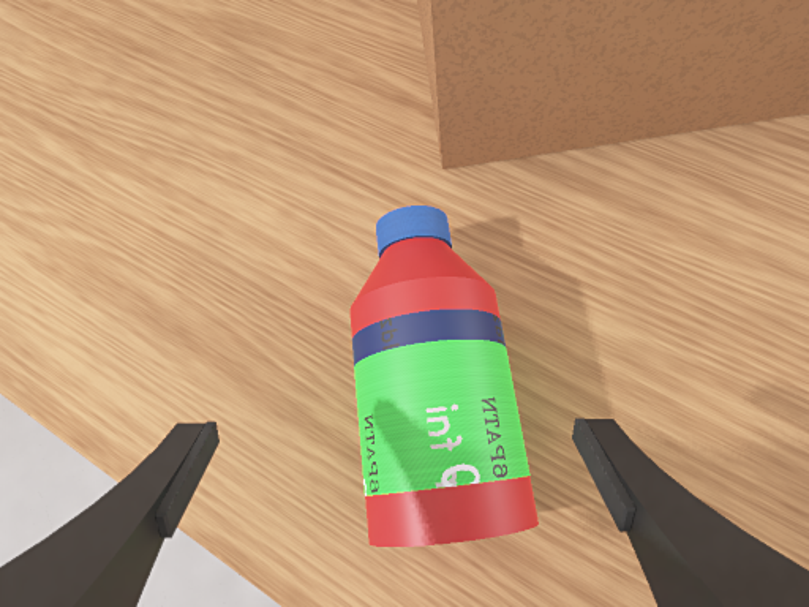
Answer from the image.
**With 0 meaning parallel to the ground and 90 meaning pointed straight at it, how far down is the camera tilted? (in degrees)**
70

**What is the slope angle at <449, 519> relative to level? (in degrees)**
1

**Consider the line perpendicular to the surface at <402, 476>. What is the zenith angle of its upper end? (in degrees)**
26

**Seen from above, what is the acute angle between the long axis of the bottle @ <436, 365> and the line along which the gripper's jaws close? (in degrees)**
84

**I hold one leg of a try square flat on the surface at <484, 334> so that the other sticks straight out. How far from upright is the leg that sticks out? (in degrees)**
45

